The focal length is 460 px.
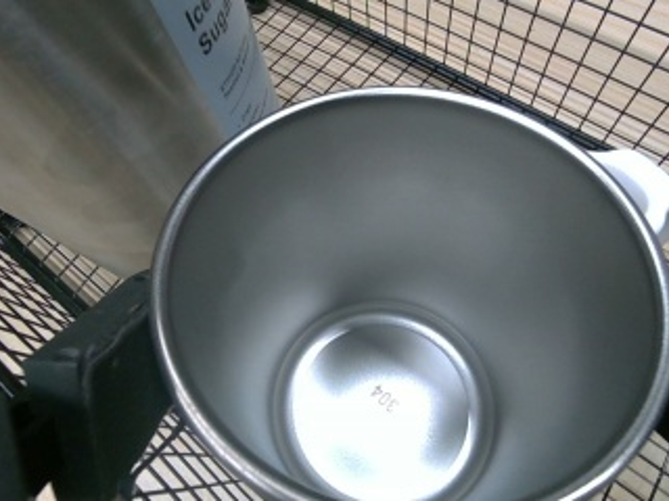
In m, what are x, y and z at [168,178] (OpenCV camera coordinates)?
(-0.040, -0.018, 0.113)

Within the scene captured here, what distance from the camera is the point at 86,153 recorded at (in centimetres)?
9.5

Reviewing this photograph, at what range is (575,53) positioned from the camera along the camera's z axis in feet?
0.795

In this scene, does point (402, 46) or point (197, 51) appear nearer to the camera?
point (197, 51)

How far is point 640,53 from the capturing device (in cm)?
23.8

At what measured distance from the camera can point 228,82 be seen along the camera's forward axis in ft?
0.359

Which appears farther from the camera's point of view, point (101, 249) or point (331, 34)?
point (331, 34)

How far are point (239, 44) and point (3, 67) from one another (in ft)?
0.164

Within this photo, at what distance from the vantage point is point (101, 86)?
0.085 m

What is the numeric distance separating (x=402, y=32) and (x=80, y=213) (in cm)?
21.4

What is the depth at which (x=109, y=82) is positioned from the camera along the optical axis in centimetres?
8.6

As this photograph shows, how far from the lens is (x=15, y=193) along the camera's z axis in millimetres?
103

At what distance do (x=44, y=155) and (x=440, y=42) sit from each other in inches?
8.79

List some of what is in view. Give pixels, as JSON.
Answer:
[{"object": "steel cup", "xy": [406, 314]}, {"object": "white handle", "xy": [651, 193]}]

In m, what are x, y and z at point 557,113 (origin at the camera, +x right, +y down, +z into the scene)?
(0.113, -0.070, 0.225)

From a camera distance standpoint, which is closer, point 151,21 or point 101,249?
point 151,21

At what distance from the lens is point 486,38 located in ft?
0.826
